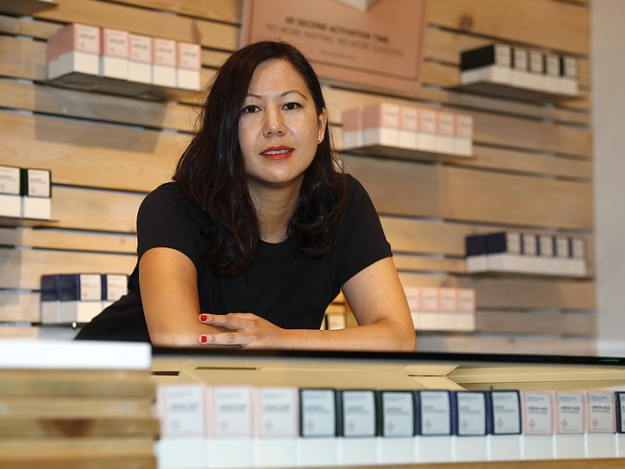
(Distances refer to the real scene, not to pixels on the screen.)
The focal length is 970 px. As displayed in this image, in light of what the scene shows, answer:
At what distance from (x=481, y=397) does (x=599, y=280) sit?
3.64 m

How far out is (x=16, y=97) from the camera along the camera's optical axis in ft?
10.6

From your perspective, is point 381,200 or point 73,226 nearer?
point 73,226

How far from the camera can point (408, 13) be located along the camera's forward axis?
4.10 m

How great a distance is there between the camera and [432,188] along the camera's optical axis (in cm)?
425

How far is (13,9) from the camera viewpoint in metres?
3.17

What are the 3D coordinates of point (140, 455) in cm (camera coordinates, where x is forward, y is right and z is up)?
(107, -19, -24)

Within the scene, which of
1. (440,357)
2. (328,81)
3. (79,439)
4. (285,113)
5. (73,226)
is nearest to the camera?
(79,439)

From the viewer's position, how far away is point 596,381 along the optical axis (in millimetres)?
1406

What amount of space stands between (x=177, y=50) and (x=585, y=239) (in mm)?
2312

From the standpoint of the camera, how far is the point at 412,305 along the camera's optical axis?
3767 mm

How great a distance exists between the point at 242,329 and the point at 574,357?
0.59 metres

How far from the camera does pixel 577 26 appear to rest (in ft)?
15.8

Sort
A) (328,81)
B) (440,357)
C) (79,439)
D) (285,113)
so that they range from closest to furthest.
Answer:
1. (79,439)
2. (440,357)
3. (285,113)
4. (328,81)

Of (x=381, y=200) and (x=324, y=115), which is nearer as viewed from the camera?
(x=324, y=115)

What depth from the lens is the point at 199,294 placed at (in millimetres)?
2060

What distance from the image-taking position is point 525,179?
14.9 feet

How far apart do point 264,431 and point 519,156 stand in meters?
3.58

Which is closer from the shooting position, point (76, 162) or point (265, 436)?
point (265, 436)

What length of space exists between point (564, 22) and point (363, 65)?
4.34ft

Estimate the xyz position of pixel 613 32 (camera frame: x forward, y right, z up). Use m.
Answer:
(4.70, 1.47, 0.99)

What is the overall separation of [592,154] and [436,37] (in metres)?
1.08

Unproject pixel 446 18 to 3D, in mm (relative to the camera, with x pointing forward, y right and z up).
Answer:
(4324, 598, 965)
